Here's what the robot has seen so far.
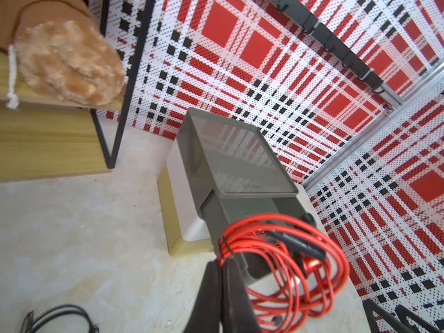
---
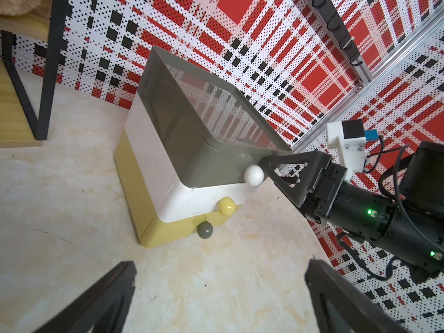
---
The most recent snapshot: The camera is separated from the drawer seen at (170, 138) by 23.6 cm.
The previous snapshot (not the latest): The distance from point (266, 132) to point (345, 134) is 33.2 cm.
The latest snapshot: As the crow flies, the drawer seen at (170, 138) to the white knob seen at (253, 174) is 11.9 cm.
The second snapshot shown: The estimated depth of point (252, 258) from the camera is 43.0 cm.
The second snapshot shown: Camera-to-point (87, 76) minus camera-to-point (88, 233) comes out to 17.9 cm.
